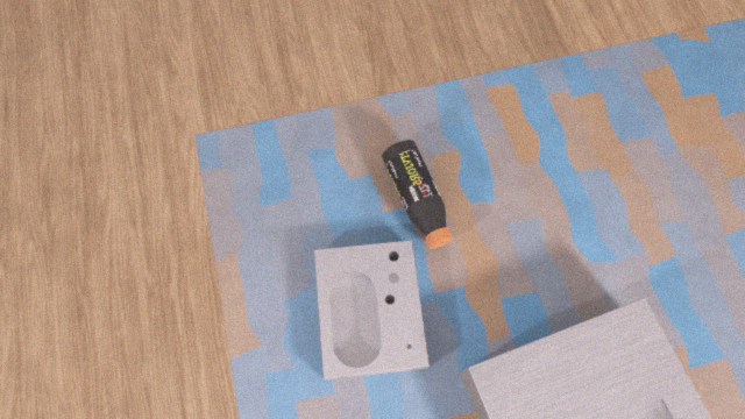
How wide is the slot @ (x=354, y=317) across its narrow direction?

about 5.5 cm

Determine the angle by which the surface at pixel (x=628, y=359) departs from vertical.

about 90 degrees

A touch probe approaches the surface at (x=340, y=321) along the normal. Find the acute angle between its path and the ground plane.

about 90 degrees

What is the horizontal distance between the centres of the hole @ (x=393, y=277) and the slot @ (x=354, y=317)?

about 6.4 cm

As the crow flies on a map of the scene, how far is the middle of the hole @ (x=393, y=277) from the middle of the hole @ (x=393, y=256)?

about 2.6 cm

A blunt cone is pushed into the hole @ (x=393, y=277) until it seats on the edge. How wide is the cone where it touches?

about 1.2 cm

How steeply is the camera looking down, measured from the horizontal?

about 69 degrees

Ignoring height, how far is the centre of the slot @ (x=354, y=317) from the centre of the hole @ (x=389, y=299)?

about 4.5 cm

